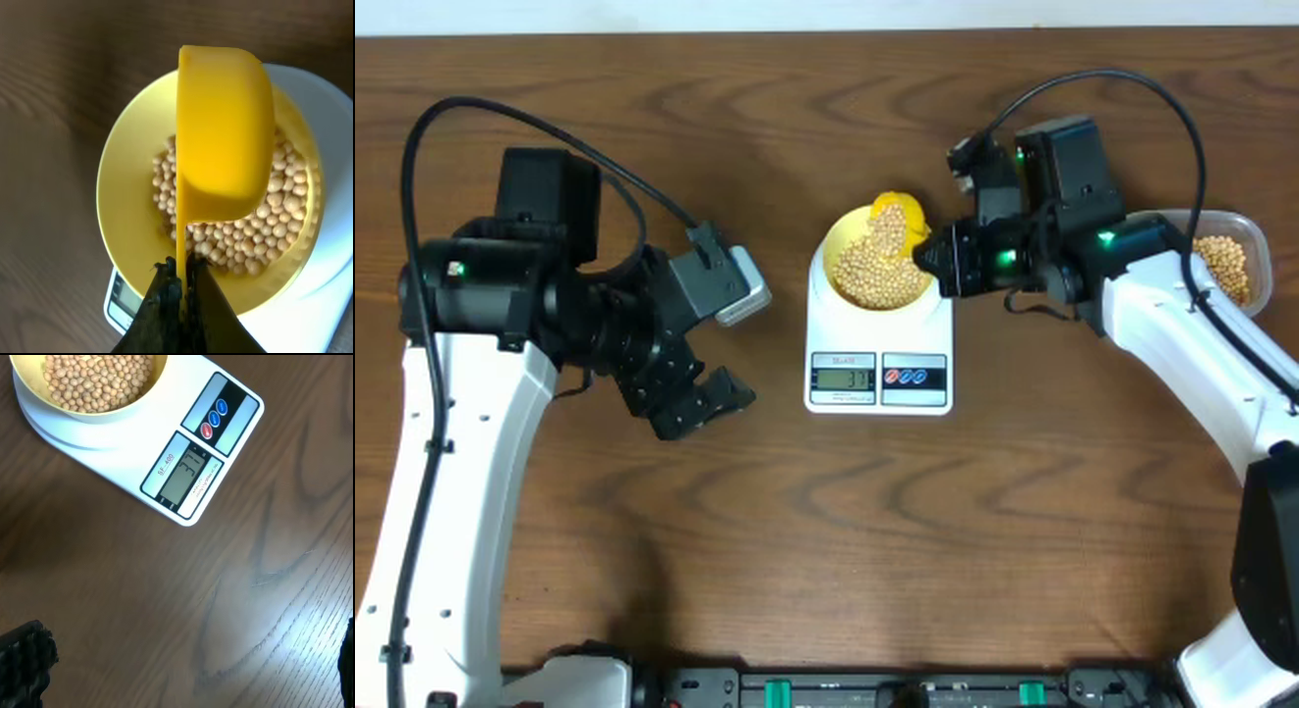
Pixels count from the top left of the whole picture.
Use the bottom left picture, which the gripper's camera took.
- depth at the scale at [207, 443] (inches): 12.1
- the scale at [207, 443] offset left or right (inches): right by 0.3
- the scale at [207, 443] vertical misalignment, end effector frame (inches): up by 0.5
